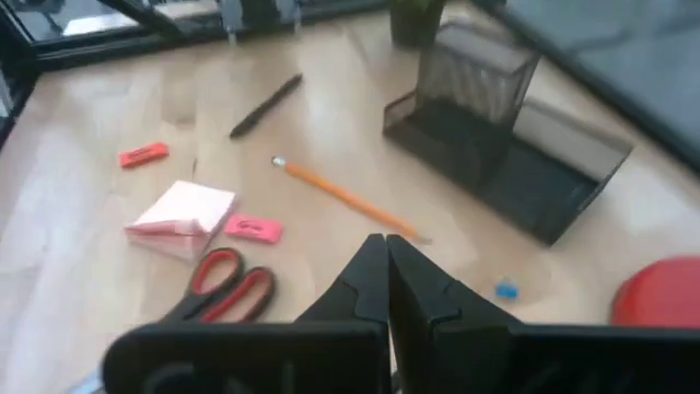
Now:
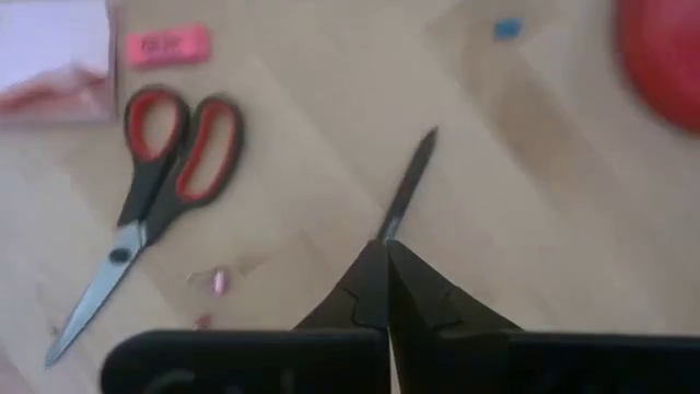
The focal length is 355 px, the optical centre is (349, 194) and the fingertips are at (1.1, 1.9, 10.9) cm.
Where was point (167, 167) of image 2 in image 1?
[207, 303]
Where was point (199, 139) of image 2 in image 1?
[237, 292]
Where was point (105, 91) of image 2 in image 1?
[201, 241]
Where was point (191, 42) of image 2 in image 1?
[269, 231]
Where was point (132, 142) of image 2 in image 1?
[195, 278]
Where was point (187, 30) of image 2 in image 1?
[270, 223]
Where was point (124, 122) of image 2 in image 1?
[198, 263]
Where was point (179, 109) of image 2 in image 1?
[237, 269]
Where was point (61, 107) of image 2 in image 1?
[172, 242]
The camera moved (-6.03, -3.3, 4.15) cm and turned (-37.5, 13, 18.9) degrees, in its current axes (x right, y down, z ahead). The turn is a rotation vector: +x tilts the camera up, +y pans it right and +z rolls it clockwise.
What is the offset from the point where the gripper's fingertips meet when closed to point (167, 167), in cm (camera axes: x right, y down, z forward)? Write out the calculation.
Match in image 1: (207, 303)
Lens distortion: small
With the camera's turn undone = (207, 303) rotated by (37.5, -13, -18.9) degrees = (115, 125)
Shift in x = 115 − 167 = -52 px
Pixels from centre = 115 − 349 = -234 px
Depth = (focal length × move right − pixels from centre × move ahead) / shift = (355 × (-6.03) − (-234) × 4.15) / (-52) = (-2140.65 − (-971.1)) / (-52) = -1169.55 / (-52) = 22.5 cm
Right of the camera = (x − centre x) × depth / focal length = (167 − 349) × 22.5 / 355 = -11.5 cm
Down from the camera = (y − centre y) × depth / focal length = (167 − 194) × 22.5 / 355 = -1.7 cm
Offset = (right, down, depth) − fingertips = (-11.5, -1.7, 22.5) − (1.1, 1.9, 10.9) = (-12.6, -3.6, 11.6) cm
Is that point where the fingertips would close? no
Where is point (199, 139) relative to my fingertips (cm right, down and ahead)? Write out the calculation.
Match in image 1: (237, 292)
Lens distortion: small
With the camera's turn undone = (237, 292) rotated by (37.5, -13, -18.9) degrees = (140, 103)
Shift in x = 140 − 199 = -59 px
Pixels from centre = 140 − 349 = -209 px
Depth = (focal length × move right − pixels from centre × move ahead) / shift = (355 × (-6.03) − (-209) × 4.15) / (-59) = (-2140.65 − (-867.35)) / (-59) = -1273.3 / (-59) = 21.6 cm
Right of the camera = (x − centre x) × depth / focal length = (199 − 349) × 21.6 / 355 = -9.1 cm
Down from the camera = (y − centre y) × depth / focal length = (139 − 194) × 21.6 / 355 = -3.3 cm
Offset = (right, down, depth) − fingertips = (-9.1, -3.3, 21.6) − (1.1, 1.9, 10.9) = (-10.2, -5.2, 10.7) cm
Is that point where the fingertips would close? no
